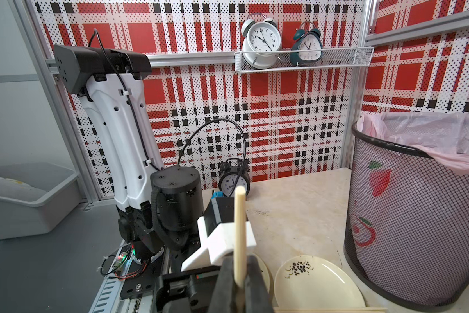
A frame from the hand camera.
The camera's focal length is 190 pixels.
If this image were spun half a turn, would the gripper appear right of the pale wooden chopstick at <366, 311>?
Yes
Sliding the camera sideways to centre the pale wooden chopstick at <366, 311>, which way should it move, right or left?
Right
